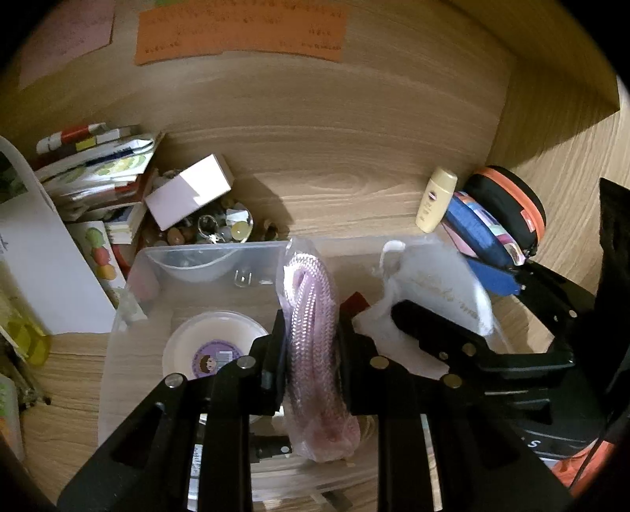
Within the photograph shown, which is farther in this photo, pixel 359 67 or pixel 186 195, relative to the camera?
pixel 359 67

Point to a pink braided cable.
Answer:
(310,291)

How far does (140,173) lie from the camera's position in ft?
0.39

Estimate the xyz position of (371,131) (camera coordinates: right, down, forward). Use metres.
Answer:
(0.068, -0.148, 0.261)

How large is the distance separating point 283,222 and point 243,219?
0.09 meters

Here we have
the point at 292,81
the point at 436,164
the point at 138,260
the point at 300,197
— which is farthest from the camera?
the point at 436,164

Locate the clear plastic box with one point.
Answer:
(130, 299)

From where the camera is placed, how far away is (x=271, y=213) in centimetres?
29.3

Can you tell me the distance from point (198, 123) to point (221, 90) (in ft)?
0.13

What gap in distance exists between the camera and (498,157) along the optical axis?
31.5 centimetres

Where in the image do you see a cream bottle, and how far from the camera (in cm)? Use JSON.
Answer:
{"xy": [435, 201], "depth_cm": 31.5}

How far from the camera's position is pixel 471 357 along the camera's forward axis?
0.251ft

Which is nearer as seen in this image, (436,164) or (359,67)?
(359,67)

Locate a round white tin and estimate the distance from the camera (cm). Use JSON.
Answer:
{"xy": [208, 347], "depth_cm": 11.8}

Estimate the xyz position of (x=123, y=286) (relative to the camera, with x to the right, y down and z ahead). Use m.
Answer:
(-0.161, 0.027, 0.155)

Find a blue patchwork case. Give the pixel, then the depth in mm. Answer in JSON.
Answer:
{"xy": [480, 240], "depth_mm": 273}

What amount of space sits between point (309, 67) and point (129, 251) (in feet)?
0.77

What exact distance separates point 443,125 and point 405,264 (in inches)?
10.98

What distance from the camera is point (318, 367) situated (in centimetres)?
8.7

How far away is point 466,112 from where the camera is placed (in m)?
0.27

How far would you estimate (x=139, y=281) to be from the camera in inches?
5.51

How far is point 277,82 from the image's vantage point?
19.3cm

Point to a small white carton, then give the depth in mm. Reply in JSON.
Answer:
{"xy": [189, 193], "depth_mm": 171}
